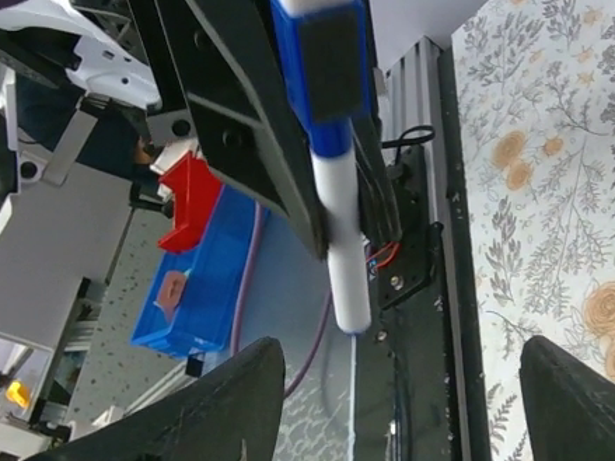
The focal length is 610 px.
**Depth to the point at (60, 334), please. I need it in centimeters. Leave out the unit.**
236.7

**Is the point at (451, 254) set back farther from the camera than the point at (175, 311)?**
No

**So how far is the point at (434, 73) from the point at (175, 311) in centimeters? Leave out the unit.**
48.1

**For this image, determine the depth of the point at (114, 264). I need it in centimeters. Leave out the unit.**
257.5

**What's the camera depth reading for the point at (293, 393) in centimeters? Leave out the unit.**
68.3

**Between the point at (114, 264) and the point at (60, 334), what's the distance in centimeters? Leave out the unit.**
34.7

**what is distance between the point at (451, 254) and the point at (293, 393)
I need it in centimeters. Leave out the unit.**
25.4

